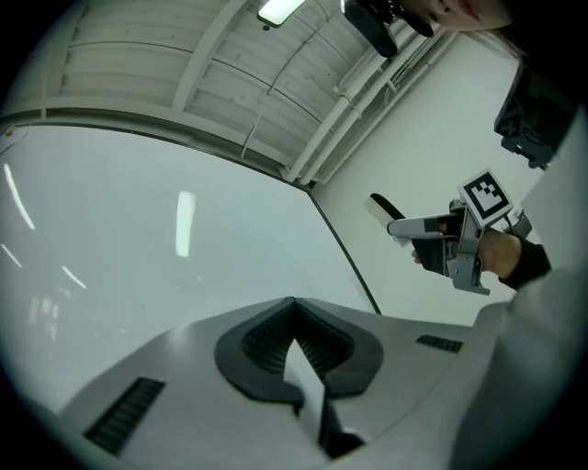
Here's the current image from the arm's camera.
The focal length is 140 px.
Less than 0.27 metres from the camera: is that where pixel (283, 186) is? no
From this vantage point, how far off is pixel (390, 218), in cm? 20.8 centimetres
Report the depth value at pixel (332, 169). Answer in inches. 59.6 inches
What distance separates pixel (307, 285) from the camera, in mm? 216 millimetres
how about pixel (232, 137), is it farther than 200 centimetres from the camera no
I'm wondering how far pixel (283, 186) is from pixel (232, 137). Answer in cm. 107.5 centimetres
